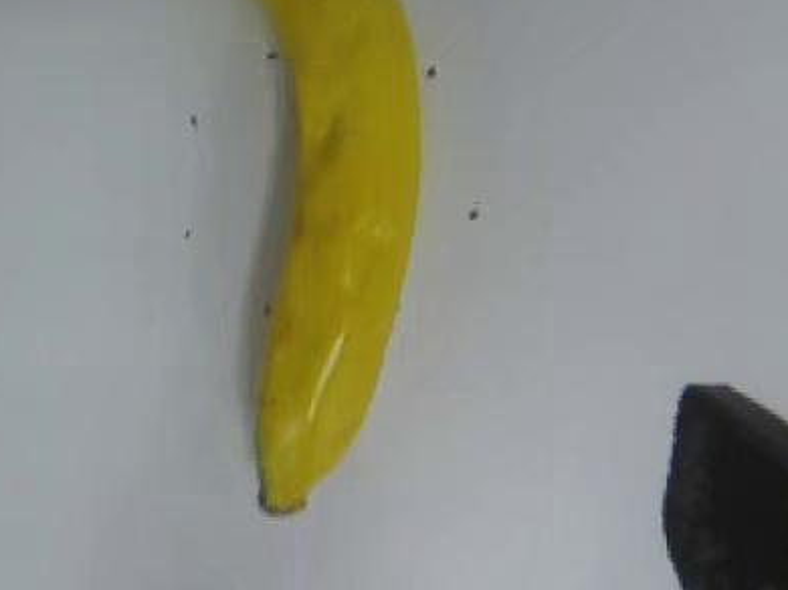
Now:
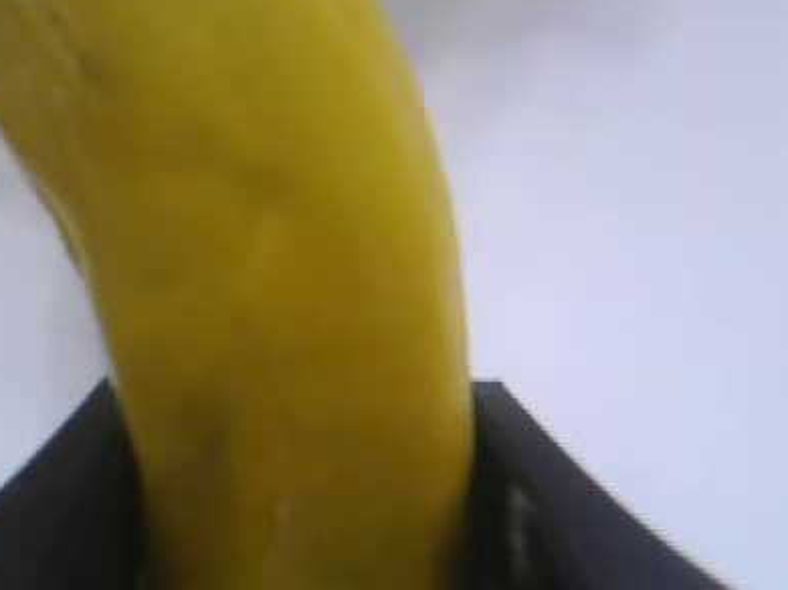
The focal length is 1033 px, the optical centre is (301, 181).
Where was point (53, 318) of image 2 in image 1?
[250, 173]
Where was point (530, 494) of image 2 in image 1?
on the gripper
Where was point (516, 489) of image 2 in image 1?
on the gripper
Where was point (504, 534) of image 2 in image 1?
on the gripper
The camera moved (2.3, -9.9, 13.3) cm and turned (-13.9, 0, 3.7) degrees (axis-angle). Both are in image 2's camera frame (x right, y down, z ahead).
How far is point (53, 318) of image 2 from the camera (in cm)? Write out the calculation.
Same point in image 1: (250, 173)
Lens distortion: small
Corrected for the turn = (250, 173) rotated by (13.9, 0, -3.7) degrees = (240, -79)
Disparity in y = -79 - 318 = -397 px
Pixels from centre = -79 - 181 = -260 px
Depth = (focal length * move down - pixels from centre * move ahead) / disparity = (1033 * (-9.9) - (-260) * 13.3) / (-397) = (-10226.7 - (-3458)) / (-397) = -6768.7 / (-397) = 17.0 cm
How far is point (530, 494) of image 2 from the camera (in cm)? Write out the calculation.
Same point in image 1: it moves with the camera, so can't triangulate
Depth by eye ~ 9.2 cm
